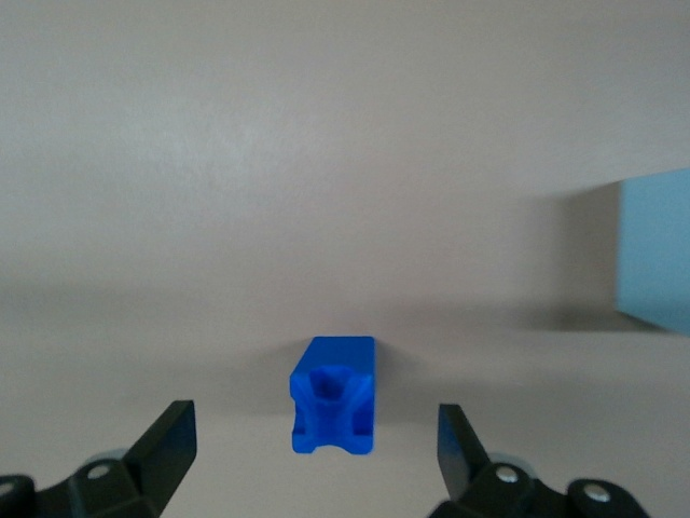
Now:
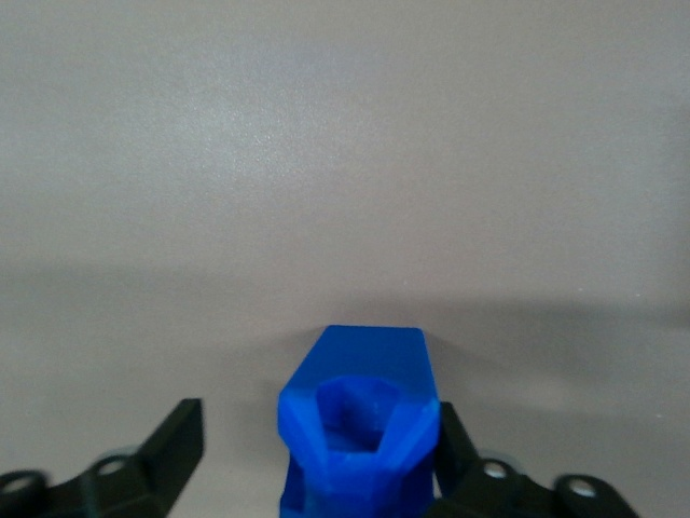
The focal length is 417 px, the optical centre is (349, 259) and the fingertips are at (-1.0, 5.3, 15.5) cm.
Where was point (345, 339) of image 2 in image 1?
[325, 344]
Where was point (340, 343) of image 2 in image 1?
[322, 347]
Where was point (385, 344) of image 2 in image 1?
[348, 346]
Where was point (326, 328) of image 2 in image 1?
[312, 339]
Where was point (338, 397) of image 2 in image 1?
[318, 377]
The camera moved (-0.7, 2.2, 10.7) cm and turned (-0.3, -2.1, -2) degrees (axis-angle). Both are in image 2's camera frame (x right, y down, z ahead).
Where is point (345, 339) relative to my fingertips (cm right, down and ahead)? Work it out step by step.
Same point in image 1: (325, 344)
Lens distortion: small, but the parallax is too slight for a reliable depth
Depth by eye ≈ 16.9 cm
Right of the camera = (x − centre x) × depth / focal length = (345 − 349) × 16.9 / 417 = -0.2 cm
Down from the camera = (y − centre y) × depth / focal length = (339 − 259) × 16.9 / 417 = 3.2 cm
Offset = (right, down, depth) − fingertips = (-0.2, 3.2, 16.9) − (-1.0, 5.3, 15.5) = (0.8, -2.1, 1.4) cm
Between the fingers? no
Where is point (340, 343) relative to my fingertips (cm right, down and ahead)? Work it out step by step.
Same point in image 1: (322, 347)
Lens distortion: small
Corrected for the turn = (322, 347) rotated by (0.3, 2.1, 2) degrees = (334, 344)
Disparity in x = 334 − 340 = -6 px, too small to triangulate
Depth by eye ≈ 16.4 cm
Right of the camera = (x − centre x) × depth / focal length = (340 − 349) × 16.4 / 417 = -0.4 cm
Down from the camera = (y − centre y) × depth / focal length = (343 − 259) × 16.4 / 417 = 3.3 cm
Offset = (right, down, depth) − fingertips = (-0.4, 3.3, 16.4) − (-1.0, 5.3, 15.5) = (0.6, -2.0, 0.9) cm
Between the fingers? no
